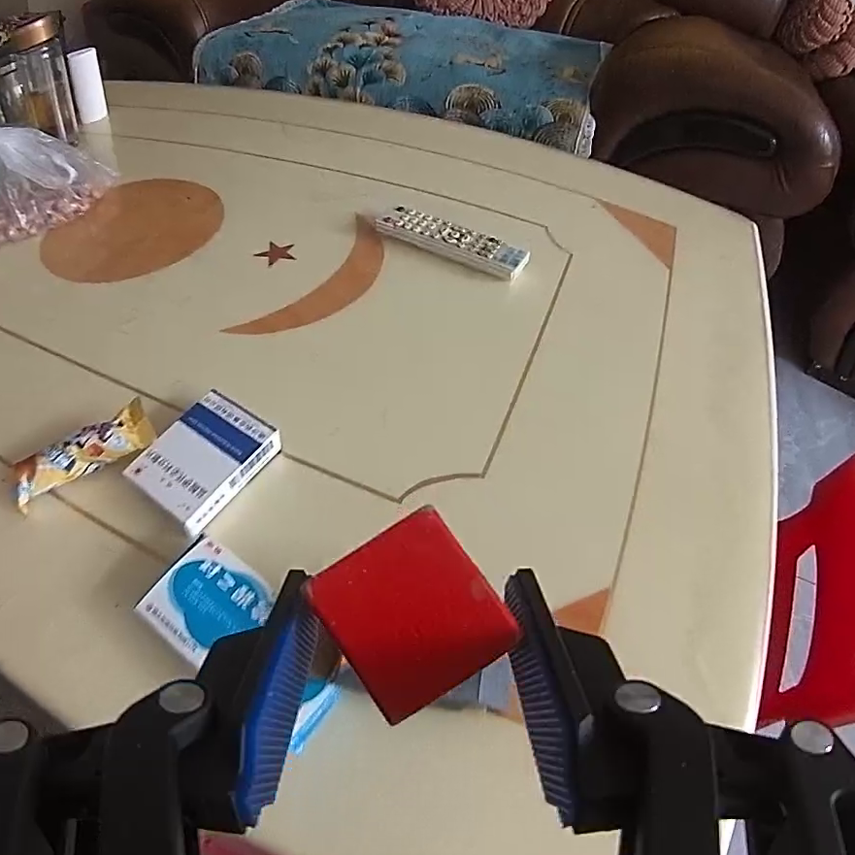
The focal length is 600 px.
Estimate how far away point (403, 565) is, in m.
0.103
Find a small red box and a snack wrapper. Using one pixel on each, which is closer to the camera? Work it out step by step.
Small red box: pixel (408, 607), depth: about 10.0 cm
Snack wrapper: pixel (95, 444), depth: about 34.4 cm
Comparison: 10.0 < 34.4
Closer to the camera: small red box
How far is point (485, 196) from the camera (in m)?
0.609
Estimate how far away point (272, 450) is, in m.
0.376
